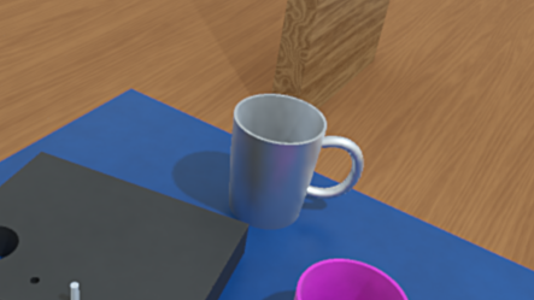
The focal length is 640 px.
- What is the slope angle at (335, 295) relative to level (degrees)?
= 87
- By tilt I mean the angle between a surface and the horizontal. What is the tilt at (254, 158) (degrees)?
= 87
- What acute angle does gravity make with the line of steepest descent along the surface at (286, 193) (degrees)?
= 4
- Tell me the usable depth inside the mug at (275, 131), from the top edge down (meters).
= 0.095
